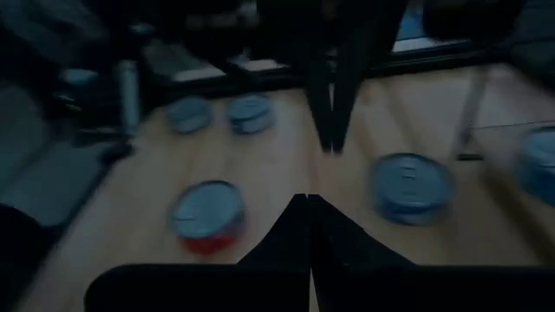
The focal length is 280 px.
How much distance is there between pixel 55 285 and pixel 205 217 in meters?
0.18

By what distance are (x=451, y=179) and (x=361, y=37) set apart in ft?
0.94

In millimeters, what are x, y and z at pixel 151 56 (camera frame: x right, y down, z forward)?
(-275, -217, 602)

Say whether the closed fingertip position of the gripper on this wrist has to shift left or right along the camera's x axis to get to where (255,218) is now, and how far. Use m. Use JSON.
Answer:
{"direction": "left", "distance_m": 0.039}

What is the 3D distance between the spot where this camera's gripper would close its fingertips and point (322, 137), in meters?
0.03

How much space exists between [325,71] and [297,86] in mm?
475

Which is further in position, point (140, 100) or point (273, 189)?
point (140, 100)

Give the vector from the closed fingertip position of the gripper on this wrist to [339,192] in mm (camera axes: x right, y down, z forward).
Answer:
(66, 26, 245)

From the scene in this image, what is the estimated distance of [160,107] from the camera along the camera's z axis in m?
0.62

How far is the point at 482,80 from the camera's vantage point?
19.92 inches

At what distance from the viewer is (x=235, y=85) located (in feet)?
1.99

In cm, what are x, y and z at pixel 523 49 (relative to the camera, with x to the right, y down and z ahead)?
(45.5, -20.0, 51.8)

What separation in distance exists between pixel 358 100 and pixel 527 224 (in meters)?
0.31

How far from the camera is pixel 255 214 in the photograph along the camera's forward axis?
348 millimetres

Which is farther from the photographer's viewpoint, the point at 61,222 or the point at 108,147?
the point at 108,147

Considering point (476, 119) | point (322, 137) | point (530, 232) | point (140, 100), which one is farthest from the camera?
point (140, 100)

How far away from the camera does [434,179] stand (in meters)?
0.31

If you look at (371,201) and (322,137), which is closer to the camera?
(322,137)

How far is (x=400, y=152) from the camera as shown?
0.39 m

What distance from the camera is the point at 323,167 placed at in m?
0.39

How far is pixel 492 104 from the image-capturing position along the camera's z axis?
44.7 cm

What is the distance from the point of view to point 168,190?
0.41 metres

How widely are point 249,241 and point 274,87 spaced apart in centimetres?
36.9

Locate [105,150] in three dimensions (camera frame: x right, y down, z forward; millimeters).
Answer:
(-314, -12, 504)

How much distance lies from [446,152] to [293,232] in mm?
381

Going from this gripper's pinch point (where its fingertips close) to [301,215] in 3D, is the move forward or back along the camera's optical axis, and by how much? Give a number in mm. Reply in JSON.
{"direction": "back", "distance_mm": 26}

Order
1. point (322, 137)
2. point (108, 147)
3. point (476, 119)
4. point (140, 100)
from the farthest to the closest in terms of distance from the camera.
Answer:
1. point (140, 100)
2. point (108, 147)
3. point (476, 119)
4. point (322, 137)
